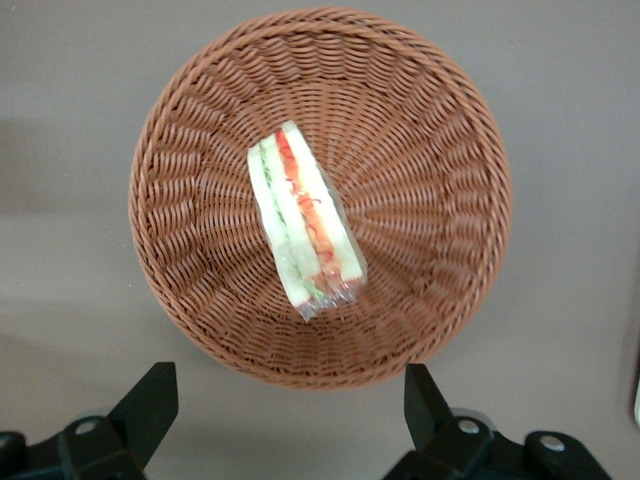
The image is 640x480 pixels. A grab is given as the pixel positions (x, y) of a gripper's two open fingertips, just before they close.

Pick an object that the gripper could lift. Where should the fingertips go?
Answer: [[270, 263], [353, 221]]

